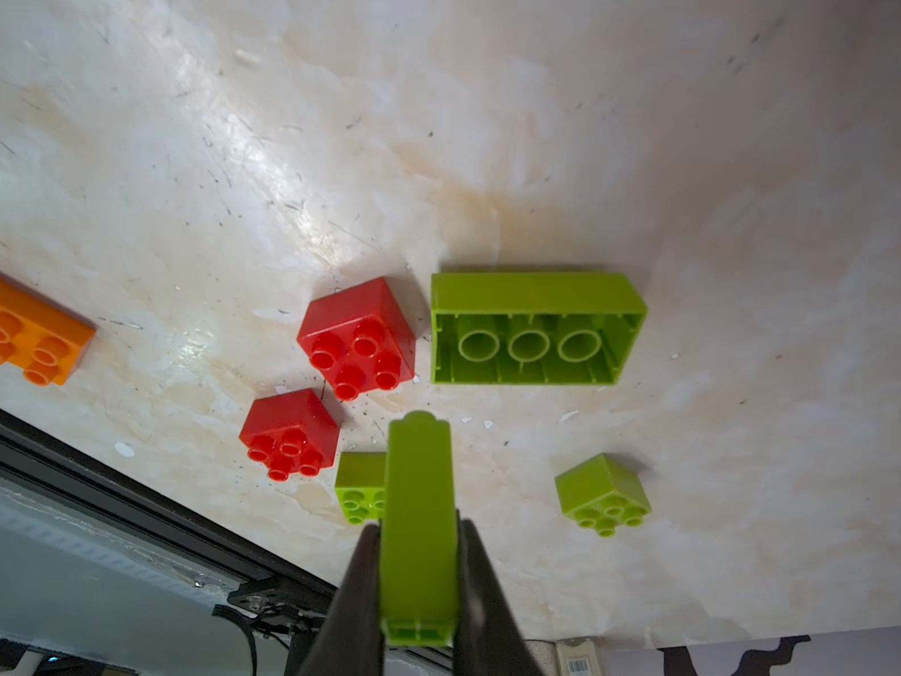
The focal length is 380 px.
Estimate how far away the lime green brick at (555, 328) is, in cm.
11.7
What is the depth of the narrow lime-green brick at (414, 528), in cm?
8.0
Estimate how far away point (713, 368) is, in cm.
15.8
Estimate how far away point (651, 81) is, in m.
0.097
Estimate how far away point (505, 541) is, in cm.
26.7
